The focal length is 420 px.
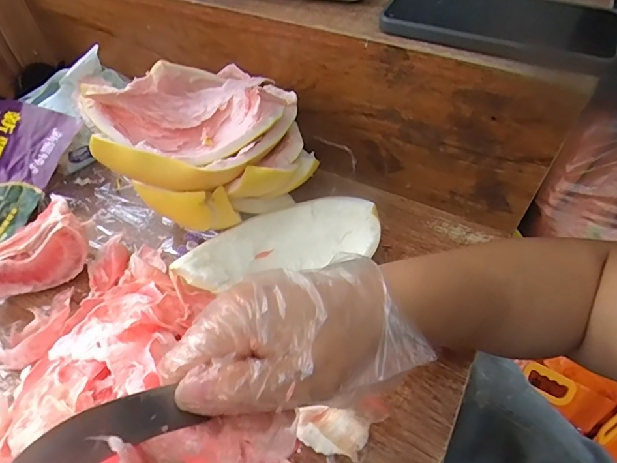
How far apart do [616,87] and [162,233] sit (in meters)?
0.80

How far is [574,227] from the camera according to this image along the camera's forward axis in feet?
2.73

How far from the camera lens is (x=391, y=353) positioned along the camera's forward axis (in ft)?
0.63

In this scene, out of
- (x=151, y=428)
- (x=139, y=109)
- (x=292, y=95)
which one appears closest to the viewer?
(x=151, y=428)

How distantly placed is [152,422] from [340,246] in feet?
0.71

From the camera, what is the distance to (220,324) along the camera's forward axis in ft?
0.59

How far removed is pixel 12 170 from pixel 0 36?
0.594 feet

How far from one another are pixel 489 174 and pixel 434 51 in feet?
0.37

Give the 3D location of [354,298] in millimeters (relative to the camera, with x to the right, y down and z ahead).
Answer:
(22, 33, 203)

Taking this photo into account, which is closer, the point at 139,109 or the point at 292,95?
the point at 139,109

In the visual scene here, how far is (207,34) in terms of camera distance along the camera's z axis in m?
0.38

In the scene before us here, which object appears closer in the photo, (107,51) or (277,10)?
(277,10)

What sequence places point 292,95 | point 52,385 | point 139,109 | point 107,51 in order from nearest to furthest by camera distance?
point 52,385 → point 139,109 → point 292,95 → point 107,51

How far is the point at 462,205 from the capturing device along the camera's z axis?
0.38 metres

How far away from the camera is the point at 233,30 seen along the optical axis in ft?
1.19

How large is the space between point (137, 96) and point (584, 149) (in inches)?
34.00

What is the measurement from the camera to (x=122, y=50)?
460 millimetres

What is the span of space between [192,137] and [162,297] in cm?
13.1

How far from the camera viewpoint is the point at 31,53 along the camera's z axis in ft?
1.68

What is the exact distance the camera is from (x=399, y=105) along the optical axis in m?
0.34

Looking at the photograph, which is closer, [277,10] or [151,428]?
[151,428]

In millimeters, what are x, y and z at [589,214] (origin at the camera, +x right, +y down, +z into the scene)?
(558, -34, 827)

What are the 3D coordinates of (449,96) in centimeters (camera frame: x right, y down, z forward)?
(10.5, -10.0, 30.8)
